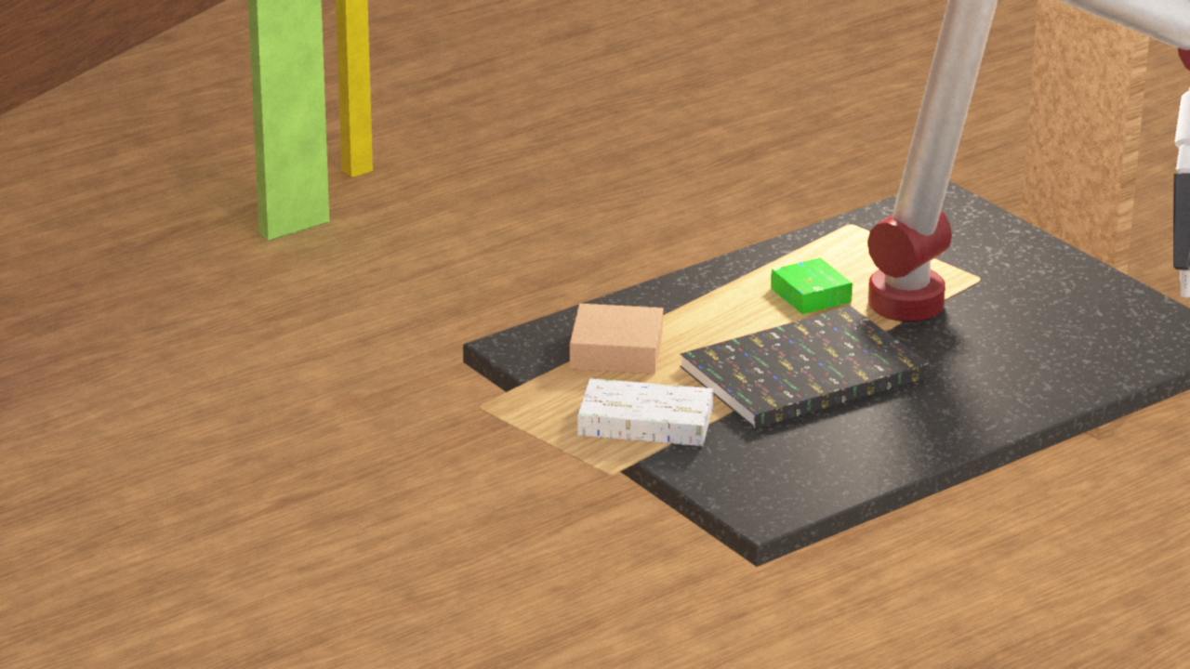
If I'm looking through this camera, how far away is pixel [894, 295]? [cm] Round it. roughly 395 centimeters
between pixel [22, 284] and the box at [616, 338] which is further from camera pixel [22, 284]
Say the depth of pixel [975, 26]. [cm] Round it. roughly 375 centimeters
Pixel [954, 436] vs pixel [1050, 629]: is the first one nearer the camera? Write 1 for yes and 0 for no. 1
